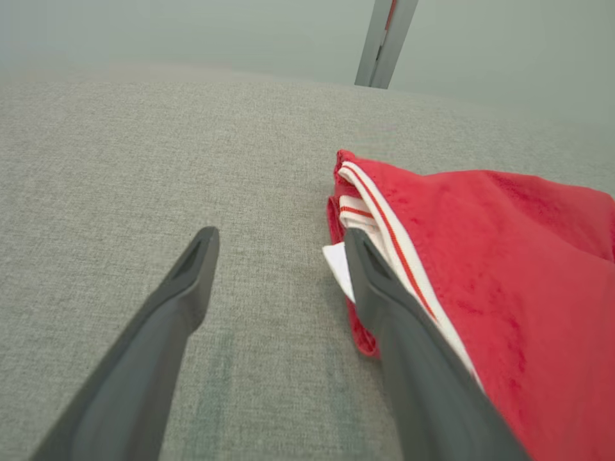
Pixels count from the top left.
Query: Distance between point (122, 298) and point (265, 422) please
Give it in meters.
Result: Around 0.086 m.
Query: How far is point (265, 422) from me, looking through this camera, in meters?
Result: Somewhere near 0.124 m.
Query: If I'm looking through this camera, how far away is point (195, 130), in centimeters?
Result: It's 24.2 cm away.
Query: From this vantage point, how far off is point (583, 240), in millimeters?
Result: It's 212 mm away.
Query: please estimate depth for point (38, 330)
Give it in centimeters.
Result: Roughly 12.5 cm.
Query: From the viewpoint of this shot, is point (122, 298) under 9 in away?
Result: Yes.
